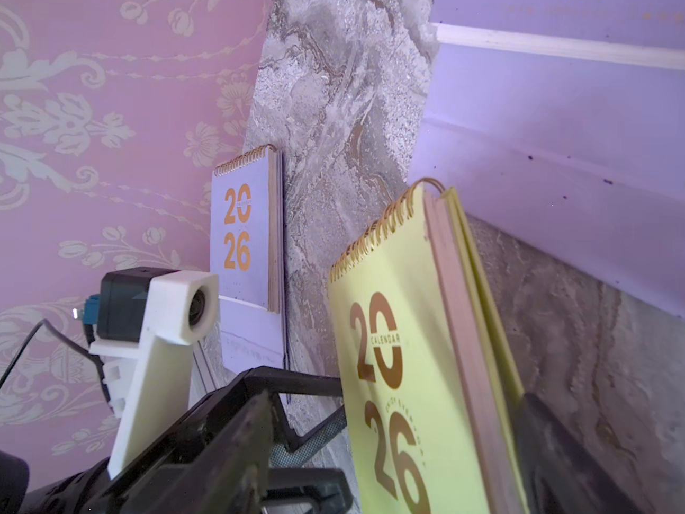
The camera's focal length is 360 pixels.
The TCP must translate sideways to align with the spiral binding at (x=393, y=220), by 0.001 meters right.
Moving straight along its axis, the tool tip reaches the level of the spiral binding at (x=393, y=220) after 0.050 meters.
From the wrist cam's viewpoint, getting the tool on the spiral binding at (x=393, y=220) means going up.
